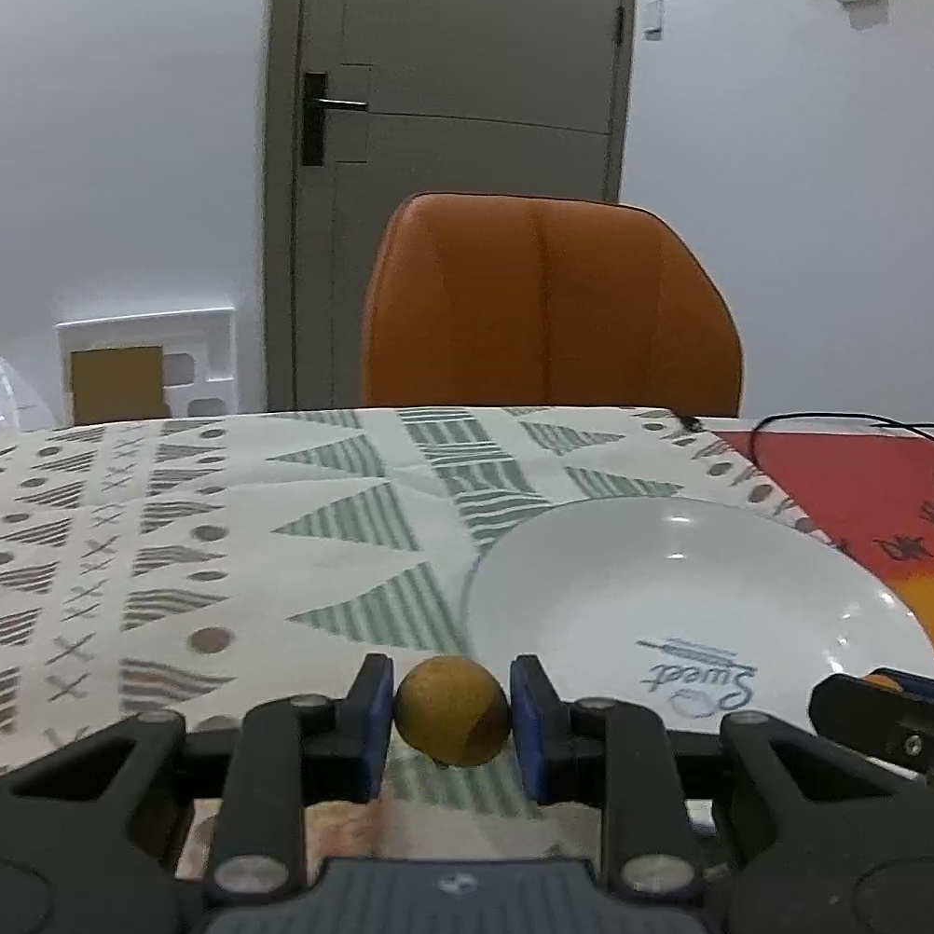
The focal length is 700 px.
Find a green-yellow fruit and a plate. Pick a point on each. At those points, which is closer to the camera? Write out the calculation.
Green-yellow fruit: pixel (449, 702), depth: about 13.0 cm
Plate: pixel (697, 610), depth: about 32.0 cm
Compare the depths: 13.0 < 32.0
Answer: green-yellow fruit
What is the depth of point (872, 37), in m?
0.744
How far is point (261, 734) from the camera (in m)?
0.091
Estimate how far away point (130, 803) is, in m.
0.068
